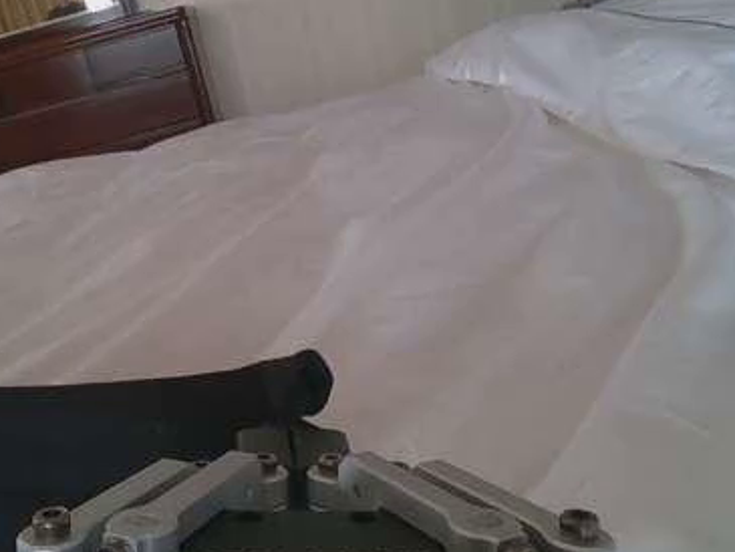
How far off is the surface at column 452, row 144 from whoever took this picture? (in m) 0.783 metres
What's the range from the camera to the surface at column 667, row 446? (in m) 0.279 metres
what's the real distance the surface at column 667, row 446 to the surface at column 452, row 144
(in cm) 53.7 centimetres
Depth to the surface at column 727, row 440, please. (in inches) 10.9 inches
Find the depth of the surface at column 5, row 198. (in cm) 110.0 centimetres
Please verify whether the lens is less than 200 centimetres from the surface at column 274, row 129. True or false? true
